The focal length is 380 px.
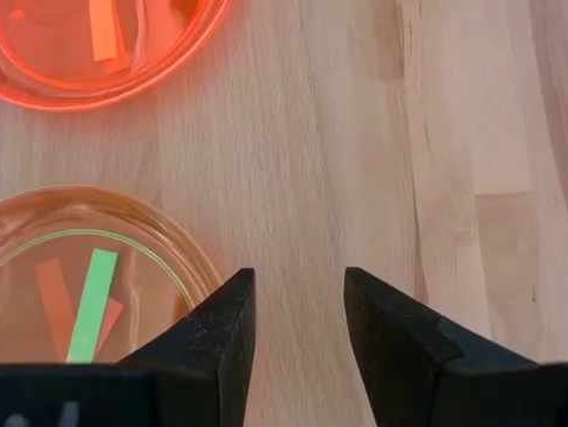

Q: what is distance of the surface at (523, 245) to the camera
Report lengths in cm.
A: 30.5
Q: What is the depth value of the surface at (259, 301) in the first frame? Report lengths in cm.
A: 16.0
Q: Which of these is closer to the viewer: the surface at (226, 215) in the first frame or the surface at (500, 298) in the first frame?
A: surface at (226, 215) in the first frame
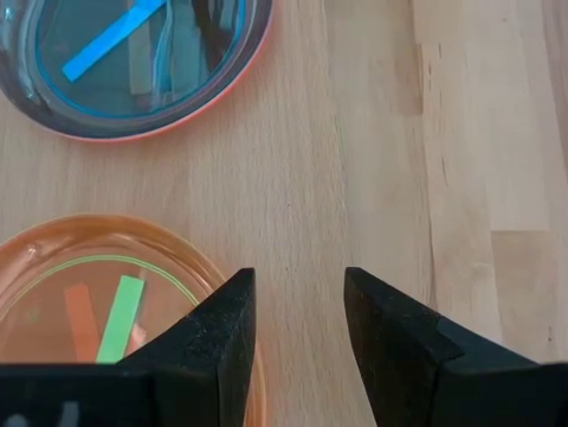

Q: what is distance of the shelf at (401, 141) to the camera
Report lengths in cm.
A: 34.0
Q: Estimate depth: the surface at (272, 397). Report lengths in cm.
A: 15.8
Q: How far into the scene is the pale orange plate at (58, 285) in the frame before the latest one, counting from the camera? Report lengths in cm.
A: 16.6
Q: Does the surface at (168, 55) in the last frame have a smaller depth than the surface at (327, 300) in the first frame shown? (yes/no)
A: no
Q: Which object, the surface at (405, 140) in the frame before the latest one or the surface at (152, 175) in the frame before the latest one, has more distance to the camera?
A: surface at (405, 140) in the frame before the latest one
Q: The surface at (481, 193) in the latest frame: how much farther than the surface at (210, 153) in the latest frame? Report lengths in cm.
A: 14.0
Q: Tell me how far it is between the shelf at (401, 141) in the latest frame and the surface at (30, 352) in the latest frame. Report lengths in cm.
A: 30.5
